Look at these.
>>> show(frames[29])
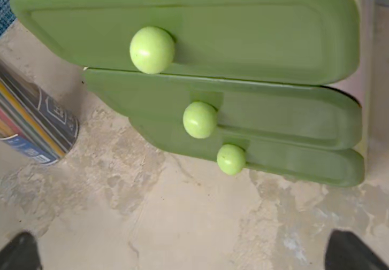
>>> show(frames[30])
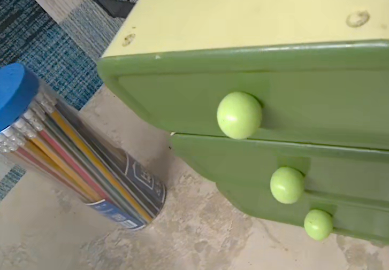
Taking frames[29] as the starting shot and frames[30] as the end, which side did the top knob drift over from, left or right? left
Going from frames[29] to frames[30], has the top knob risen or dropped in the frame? dropped
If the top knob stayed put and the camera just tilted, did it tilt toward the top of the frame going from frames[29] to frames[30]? yes
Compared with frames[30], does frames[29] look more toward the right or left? right
